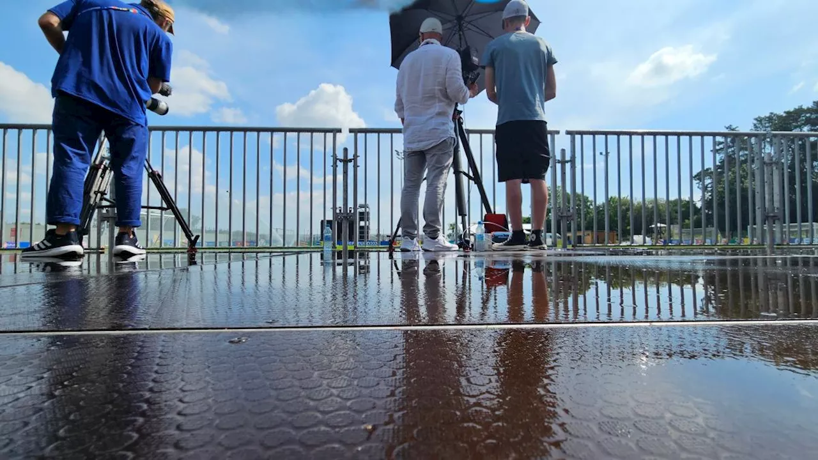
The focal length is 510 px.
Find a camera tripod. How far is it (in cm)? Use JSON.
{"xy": [460, 184], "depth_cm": 447.8}
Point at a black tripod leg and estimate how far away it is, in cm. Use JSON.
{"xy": [461, 197], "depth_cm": 446.6}
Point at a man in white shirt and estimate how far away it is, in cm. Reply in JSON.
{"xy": [428, 131], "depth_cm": 347.6}
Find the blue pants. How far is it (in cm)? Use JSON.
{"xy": [82, 151], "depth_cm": 272.8}
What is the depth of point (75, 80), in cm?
263.8
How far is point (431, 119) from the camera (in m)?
3.489
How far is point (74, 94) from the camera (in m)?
2.616
